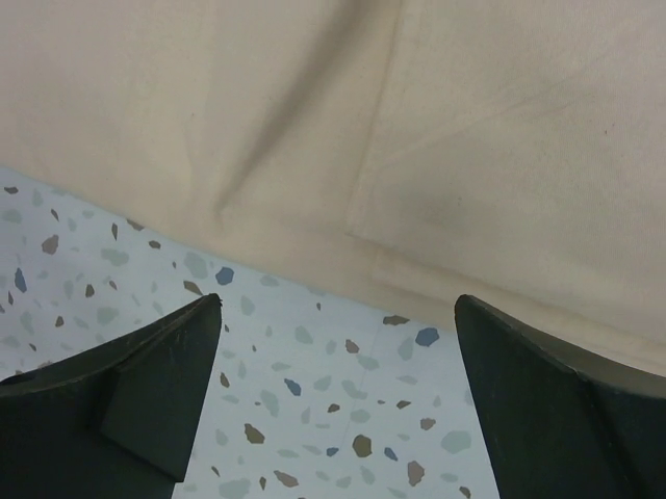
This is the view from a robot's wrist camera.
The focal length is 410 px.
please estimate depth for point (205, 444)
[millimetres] Roughly 332mm.
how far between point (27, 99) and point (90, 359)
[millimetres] Roughly 311mm in a straight line.
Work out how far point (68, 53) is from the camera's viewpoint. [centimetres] 26.6cm.
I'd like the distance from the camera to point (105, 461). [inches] That's 3.0in.
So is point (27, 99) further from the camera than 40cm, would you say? No.
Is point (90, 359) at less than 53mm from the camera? No.
